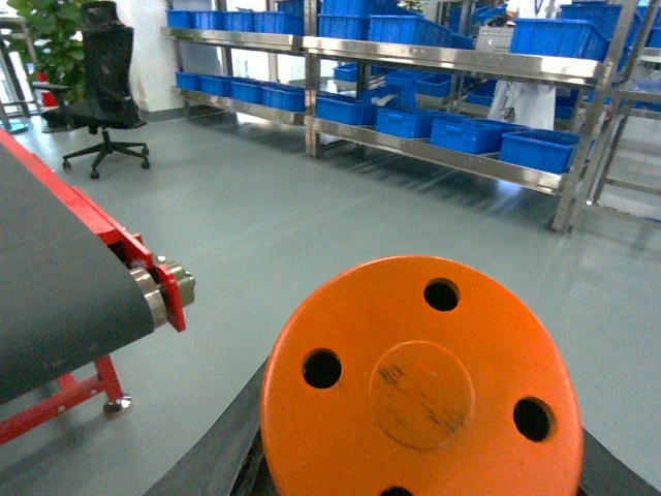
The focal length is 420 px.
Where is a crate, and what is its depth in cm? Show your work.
Pixel: (554, 157)
Edge pixels: (503, 142), (572, 155)
Apparent size = sqrt((572 - 503)**2 + (155 - 142)**2) = 70 px
Actual size ~ 35.8 cm
Distance from the camera = focal length * actual size / apparent size = 420 * 35.8 / 70 = 214.8 cm
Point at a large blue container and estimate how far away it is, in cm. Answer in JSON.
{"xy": [349, 30], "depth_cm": 267.5}
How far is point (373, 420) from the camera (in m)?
0.072
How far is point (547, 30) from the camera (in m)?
1.979
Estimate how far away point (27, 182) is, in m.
0.762
